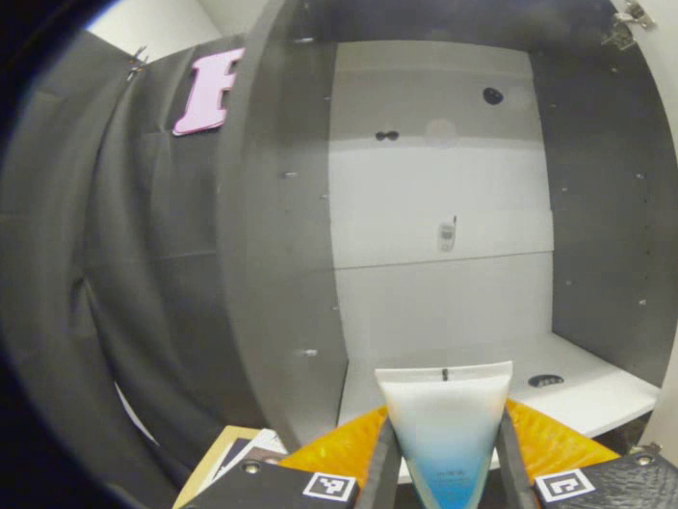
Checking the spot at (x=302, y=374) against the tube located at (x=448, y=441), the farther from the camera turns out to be the spot at (x=302, y=374).
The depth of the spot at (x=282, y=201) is ten inches.
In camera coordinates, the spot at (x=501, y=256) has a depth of eighteen inches.
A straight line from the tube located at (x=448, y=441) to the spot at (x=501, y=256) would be seventeen inches long.
